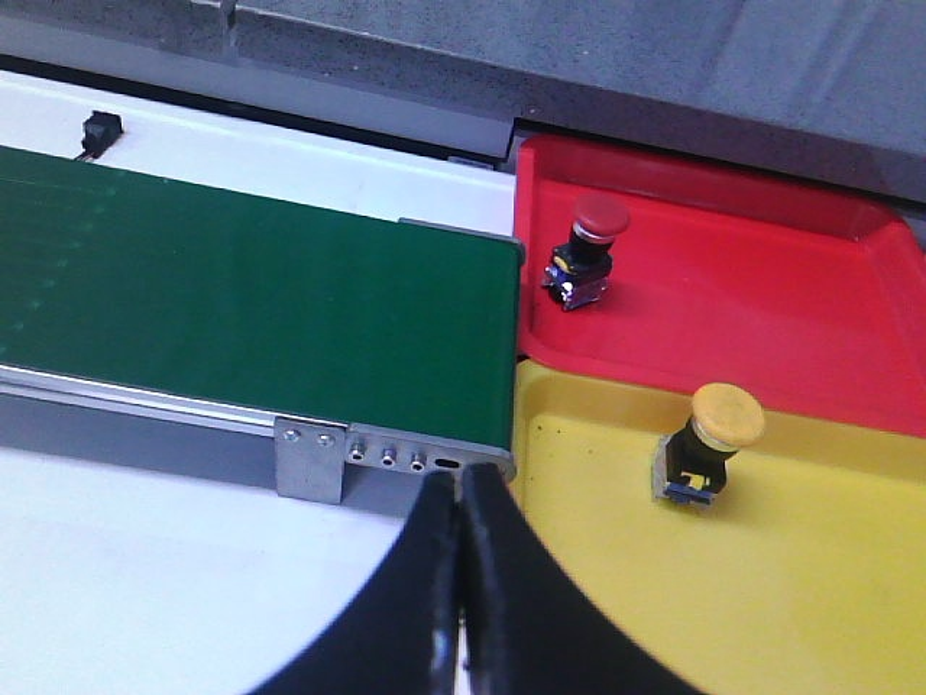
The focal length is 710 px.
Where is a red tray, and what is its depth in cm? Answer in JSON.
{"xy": [779, 288], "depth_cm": 55.3}
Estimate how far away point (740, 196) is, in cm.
59.3
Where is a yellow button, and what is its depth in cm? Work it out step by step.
Pixel: (728, 413)
Opposite edges: (693, 416), (763, 416)
Apparent size = 763 - 693 = 70 px
Real size ≈ 3.5 cm
Distance = focal length · real size / apparent size = 710 · 3.5 / 70 = 35.5 cm
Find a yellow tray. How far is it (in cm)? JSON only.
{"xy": [779, 590], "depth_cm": 38.2}
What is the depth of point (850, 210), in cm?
59.1
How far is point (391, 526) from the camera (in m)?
0.37
